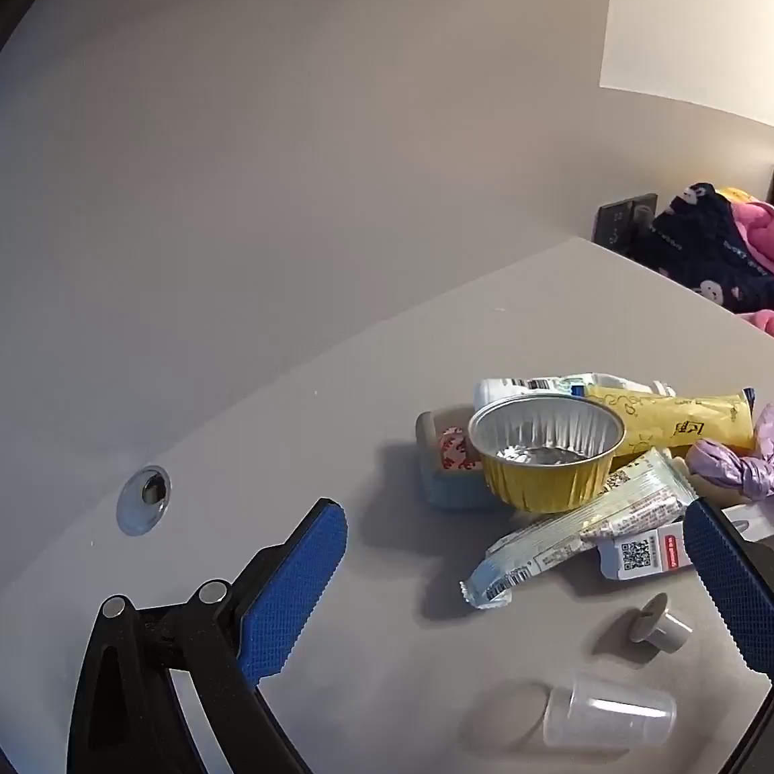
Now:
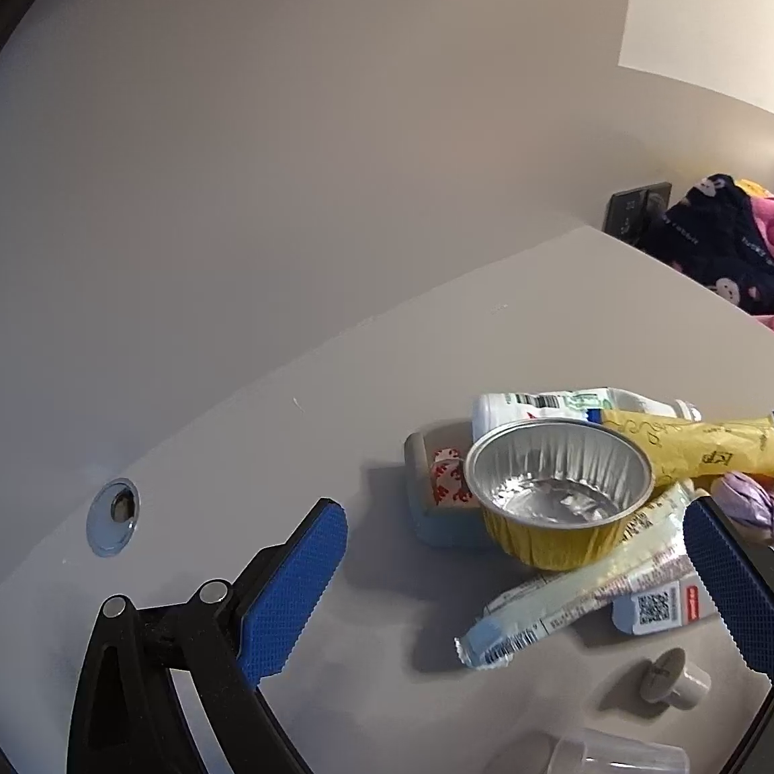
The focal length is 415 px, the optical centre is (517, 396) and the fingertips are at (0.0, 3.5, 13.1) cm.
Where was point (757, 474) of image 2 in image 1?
[730, 444]
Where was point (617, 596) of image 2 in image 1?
[601, 539]
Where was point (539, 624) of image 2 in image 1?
[533, 561]
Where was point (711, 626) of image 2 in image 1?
[690, 574]
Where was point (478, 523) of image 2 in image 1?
[480, 482]
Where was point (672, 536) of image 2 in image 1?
[649, 490]
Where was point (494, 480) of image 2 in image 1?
[493, 447]
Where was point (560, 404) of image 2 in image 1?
[550, 386]
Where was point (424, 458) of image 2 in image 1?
[433, 433]
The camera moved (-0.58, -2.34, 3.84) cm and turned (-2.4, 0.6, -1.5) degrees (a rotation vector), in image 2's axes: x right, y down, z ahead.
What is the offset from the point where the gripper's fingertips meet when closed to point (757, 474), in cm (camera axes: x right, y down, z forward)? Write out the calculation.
Match in image 1: (730, 444)
Lens distortion: too large to triangulate
Depth ≈ 22.9 cm
Right of the camera ≈ 15.3 cm
Down from the camera ≈ 5.0 cm
From the fingertips = (right, down, depth) − fingertips = (15.3, 5.0, 22.9) − (0.0, 3.5, 13.1) = (15.3, 1.5, 9.8) cm
Between the fingers? no
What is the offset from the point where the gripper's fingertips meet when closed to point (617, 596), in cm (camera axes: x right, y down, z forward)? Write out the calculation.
Match in image 1: (601, 539)
Lens distortion: too large to triangulate
Depth ≈ 16.6 cm
Right of the camera ≈ 4.5 cm
Down from the camera ≈ 8.9 cm
From the fingertips = (right, down, depth) − fingertips = (4.5, 8.9, 16.6) − (0.0, 3.5, 13.1) = (4.5, 5.4, 3.5) cm
Between the fingers? no
